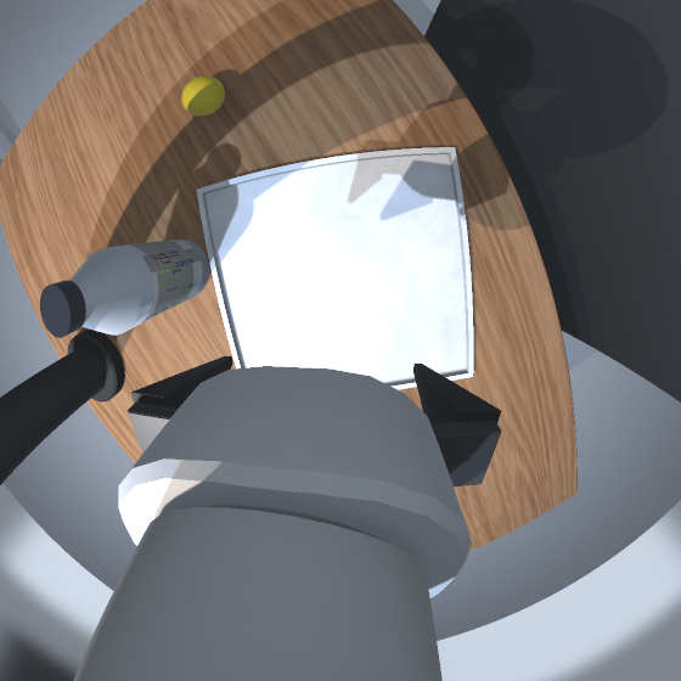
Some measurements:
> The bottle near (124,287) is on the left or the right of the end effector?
left
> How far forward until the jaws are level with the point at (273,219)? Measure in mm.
151 mm
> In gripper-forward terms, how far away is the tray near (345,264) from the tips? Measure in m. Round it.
0.15 m
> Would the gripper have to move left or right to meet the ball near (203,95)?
left
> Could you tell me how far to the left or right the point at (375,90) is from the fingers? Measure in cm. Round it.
4 cm right
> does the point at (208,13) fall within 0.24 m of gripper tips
nope
